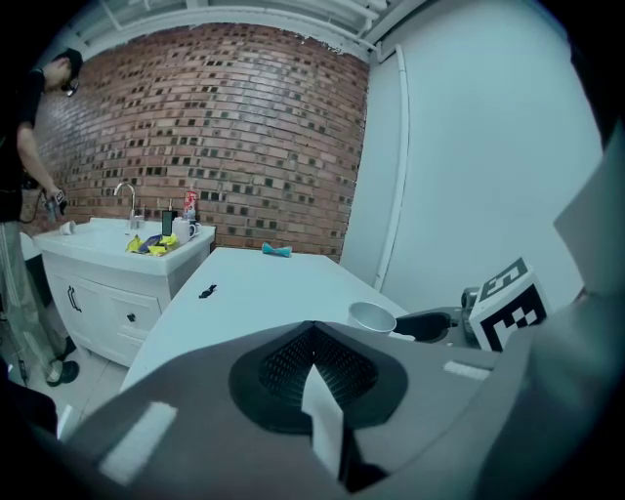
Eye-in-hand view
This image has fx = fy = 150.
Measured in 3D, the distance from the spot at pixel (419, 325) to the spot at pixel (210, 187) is 0.980 m.
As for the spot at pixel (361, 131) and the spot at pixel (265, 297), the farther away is the spot at pixel (361, 131).
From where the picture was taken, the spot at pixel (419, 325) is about 0.174 m away.
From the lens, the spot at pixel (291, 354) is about 0.073 m away.
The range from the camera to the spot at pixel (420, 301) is 0.500 m.
